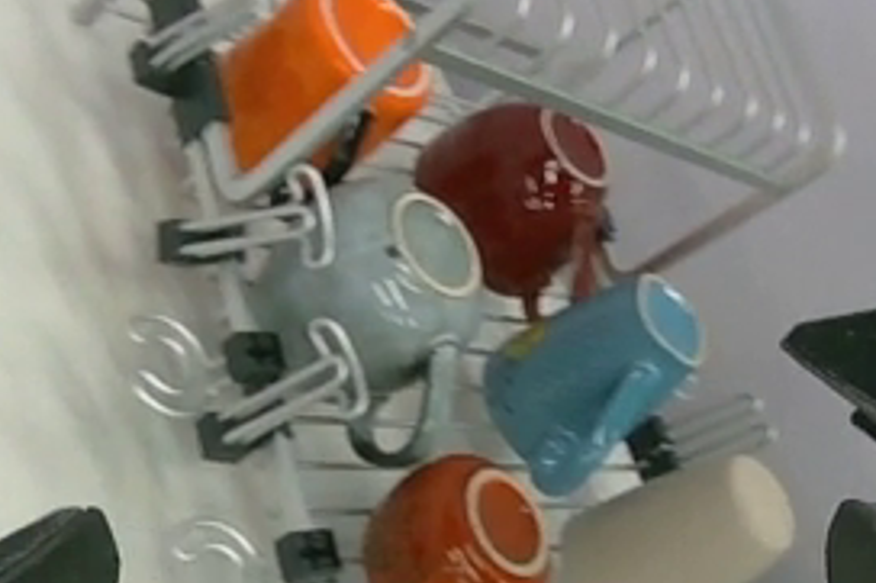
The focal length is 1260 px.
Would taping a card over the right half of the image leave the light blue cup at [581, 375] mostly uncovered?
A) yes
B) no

B)

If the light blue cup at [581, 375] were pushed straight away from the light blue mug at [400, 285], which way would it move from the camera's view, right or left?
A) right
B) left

A)

